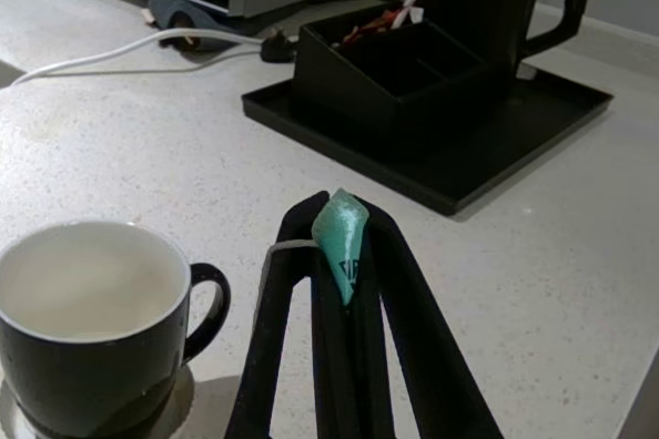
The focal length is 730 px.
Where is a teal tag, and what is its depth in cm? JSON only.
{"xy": [341, 218], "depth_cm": 10.9}
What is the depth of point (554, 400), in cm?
44.2
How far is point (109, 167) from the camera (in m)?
0.595
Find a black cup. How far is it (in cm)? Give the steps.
Pixel: (93, 279)
Edges: (25, 414), (149, 232)
Span in the image = √((149 − 25)² + (414 − 232)²) = 220 px
True span ≈ 10.5 cm
Depth = focal length × true span / span in the image = 730 × 10.5 / 220 = 34.8 cm
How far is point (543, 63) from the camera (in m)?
0.898
